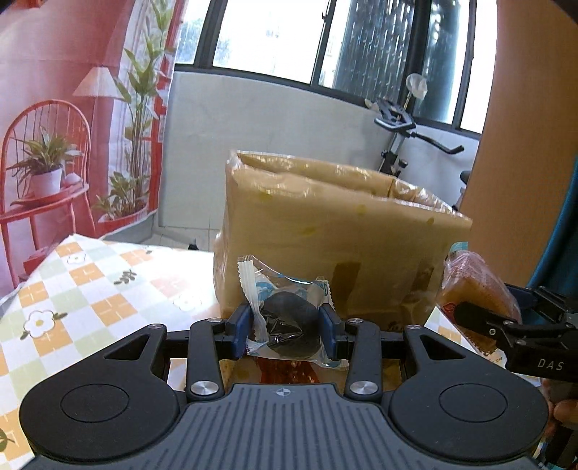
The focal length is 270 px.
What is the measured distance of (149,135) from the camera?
3.680 feet

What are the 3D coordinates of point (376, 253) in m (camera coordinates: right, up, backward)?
(0.094, -0.008, -0.268)

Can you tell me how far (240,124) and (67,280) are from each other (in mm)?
1386

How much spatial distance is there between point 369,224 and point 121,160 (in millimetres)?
1150

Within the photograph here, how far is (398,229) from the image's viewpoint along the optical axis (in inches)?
10.12

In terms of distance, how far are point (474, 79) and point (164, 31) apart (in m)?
1.761

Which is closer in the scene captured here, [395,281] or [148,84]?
[395,281]

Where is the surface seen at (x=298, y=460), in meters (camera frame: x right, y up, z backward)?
(0.003, -0.040, -0.039)

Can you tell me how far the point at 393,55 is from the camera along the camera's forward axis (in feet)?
5.195

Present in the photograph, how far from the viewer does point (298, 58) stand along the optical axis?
4.877 ft

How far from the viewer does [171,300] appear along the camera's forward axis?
377 mm

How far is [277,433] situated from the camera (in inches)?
1.81

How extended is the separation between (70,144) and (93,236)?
41.7 cm

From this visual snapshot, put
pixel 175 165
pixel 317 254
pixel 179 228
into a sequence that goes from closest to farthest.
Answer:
pixel 317 254 → pixel 175 165 → pixel 179 228

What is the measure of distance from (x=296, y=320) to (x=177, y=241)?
4.939 ft

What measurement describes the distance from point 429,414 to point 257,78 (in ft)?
5.864

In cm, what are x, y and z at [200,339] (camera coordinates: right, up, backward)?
(-2.9, -3.3, -8.6)

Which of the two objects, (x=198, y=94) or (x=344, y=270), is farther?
(x=198, y=94)

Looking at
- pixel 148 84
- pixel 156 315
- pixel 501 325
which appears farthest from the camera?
pixel 148 84

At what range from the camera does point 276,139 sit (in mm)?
1577

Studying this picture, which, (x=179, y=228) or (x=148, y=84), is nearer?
(x=148, y=84)

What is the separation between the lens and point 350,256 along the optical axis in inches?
10.40

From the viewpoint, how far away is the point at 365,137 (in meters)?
1.693
